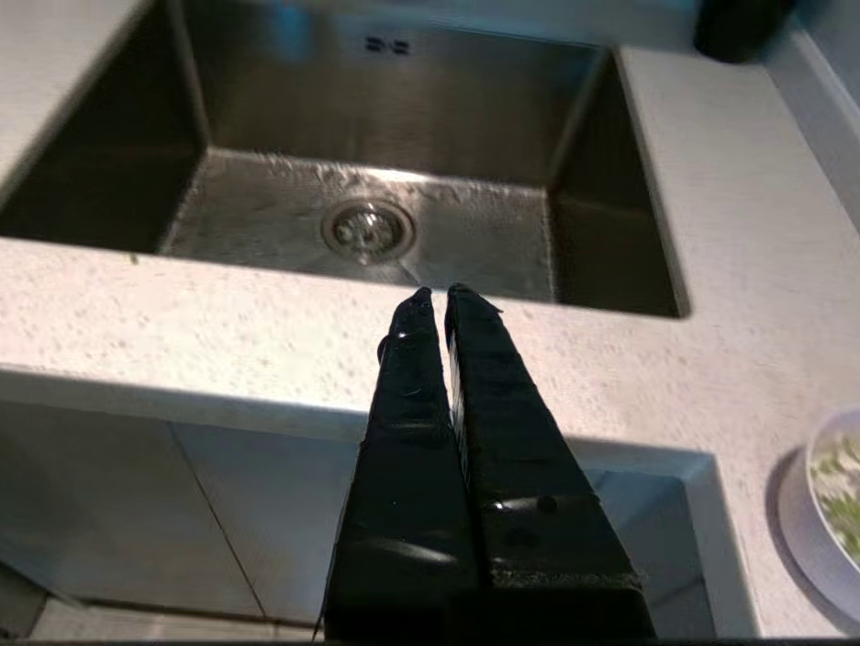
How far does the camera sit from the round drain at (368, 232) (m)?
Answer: About 0.714 m from the camera.
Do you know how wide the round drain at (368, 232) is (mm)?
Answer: About 110 mm, judging by the image.
